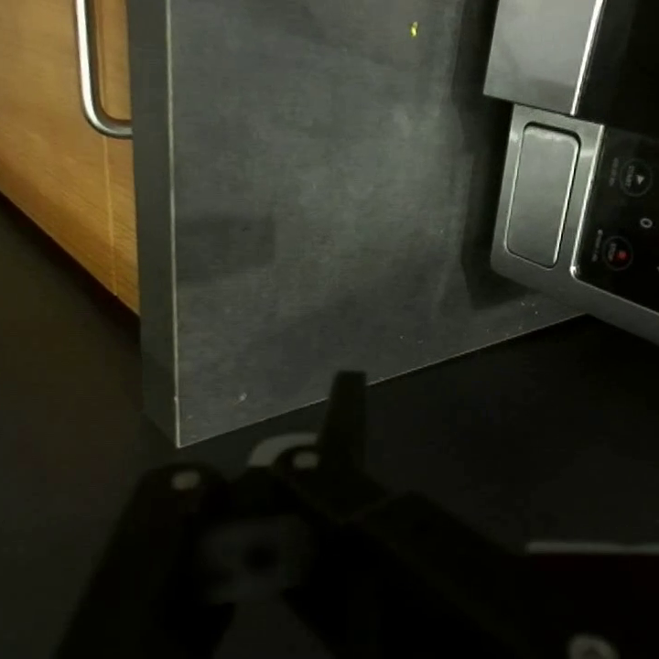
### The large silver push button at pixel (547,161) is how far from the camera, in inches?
That's 13.0 in.

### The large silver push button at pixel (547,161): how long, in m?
0.065 m end to end.

